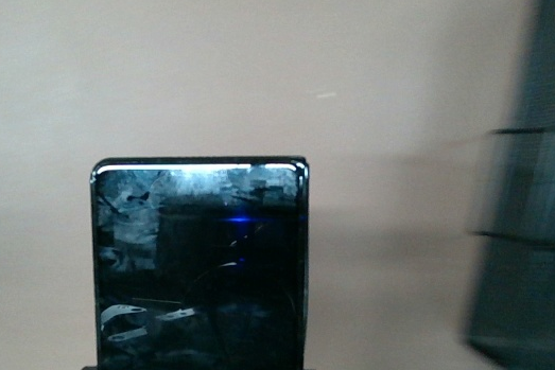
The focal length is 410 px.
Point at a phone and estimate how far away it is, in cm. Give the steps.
Position in the image: (201, 238)
Edges: (97, 323), (305, 323)
Span in pixels = 305 - 97 = 208 px
Real span ≈ 6.9 cm
Distance = focal length × real span / span in pixels = 410 × 6.9 / 208 = 13.6 cm
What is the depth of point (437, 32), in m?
0.329
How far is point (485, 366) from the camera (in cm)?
38.1
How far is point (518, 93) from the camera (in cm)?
34.0
